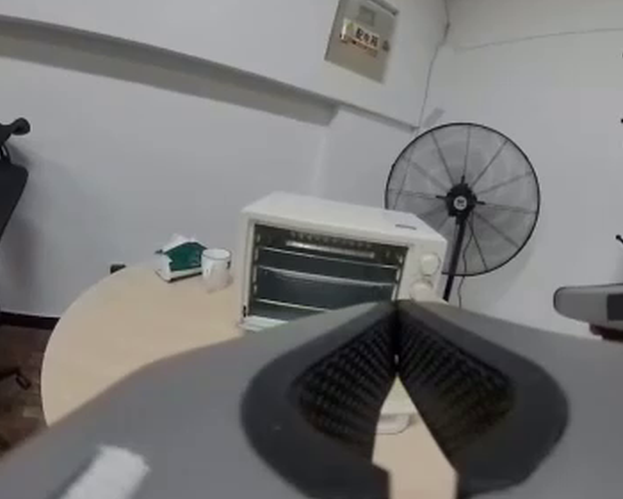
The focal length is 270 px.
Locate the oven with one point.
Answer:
[340, 253]

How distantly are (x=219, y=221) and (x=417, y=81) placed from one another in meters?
1.554

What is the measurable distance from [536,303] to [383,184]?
121.1 cm

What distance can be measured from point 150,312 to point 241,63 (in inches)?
42.66

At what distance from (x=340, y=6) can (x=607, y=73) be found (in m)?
1.547

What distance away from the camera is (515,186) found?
955mm

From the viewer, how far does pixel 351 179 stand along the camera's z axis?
162.0 cm

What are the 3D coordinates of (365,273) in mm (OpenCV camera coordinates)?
(115, 54, 585)

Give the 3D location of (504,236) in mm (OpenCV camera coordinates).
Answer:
(891, -20, 1055)

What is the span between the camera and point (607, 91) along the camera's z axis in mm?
627

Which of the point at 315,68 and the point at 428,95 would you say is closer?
the point at 315,68

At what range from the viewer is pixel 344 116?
144.1cm

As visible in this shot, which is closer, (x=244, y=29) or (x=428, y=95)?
(x=244, y=29)

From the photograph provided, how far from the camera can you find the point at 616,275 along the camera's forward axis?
2.572 ft

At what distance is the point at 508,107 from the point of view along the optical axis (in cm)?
111.7

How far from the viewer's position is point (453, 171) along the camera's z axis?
1106 millimetres

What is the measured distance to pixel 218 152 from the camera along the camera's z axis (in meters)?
1.326

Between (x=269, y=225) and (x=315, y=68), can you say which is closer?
(x=269, y=225)
